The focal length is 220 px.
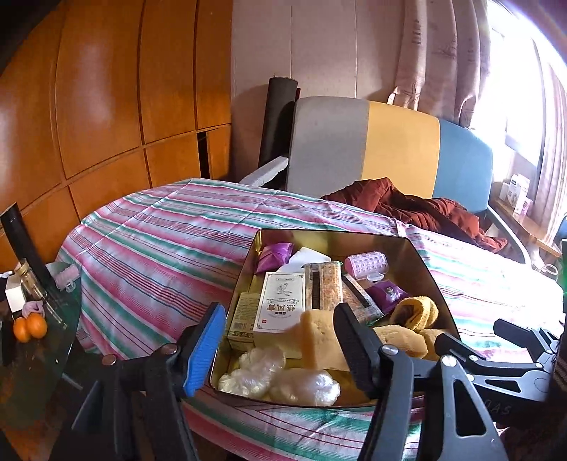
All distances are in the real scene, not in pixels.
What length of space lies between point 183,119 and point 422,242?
1.15m

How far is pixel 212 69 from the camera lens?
3.035 feet

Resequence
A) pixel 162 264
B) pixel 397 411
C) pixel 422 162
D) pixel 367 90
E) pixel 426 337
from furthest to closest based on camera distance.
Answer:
1. pixel 367 90
2. pixel 422 162
3. pixel 162 264
4. pixel 426 337
5. pixel 397 411

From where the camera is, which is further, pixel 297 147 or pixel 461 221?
pixel 297 147

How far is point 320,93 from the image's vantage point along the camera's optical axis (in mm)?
1041

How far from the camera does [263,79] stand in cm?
108.2

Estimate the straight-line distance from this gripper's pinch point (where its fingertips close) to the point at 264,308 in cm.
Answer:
10.6

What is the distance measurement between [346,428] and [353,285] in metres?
0.20

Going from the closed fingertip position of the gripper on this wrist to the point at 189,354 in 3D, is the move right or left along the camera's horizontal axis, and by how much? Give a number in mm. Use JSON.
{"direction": "left", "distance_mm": 34}

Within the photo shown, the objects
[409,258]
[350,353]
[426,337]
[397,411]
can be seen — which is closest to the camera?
[397,411]

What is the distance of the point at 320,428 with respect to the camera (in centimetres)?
16.1

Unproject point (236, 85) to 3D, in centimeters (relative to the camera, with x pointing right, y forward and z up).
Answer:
(-28.3, 115.1, 108.9)

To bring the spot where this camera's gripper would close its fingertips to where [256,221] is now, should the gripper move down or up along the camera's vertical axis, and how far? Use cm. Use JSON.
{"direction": "up", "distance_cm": 9.5}

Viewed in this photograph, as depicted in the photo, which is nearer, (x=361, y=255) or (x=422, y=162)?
(x=361, y=255)

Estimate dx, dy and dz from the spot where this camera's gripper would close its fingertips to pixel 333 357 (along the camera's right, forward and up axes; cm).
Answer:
(5.0, 4.6, -6.4)

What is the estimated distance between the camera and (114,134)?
572 mm

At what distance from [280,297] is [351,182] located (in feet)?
3.00

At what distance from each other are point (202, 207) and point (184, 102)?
29.31 inches

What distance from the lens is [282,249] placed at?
0.35 meters

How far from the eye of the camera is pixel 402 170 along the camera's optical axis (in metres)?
0.87

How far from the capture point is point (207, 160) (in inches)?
45.48

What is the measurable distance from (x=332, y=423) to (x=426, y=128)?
1.17 metres

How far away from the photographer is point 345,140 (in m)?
0.93

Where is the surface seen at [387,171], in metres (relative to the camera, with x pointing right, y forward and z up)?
(0.519, 0.903, 0.365)

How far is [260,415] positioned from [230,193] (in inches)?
23.08

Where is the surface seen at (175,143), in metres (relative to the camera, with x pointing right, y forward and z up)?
(-0.512, 0.905, 0.518)

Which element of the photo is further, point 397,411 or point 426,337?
point 426,337
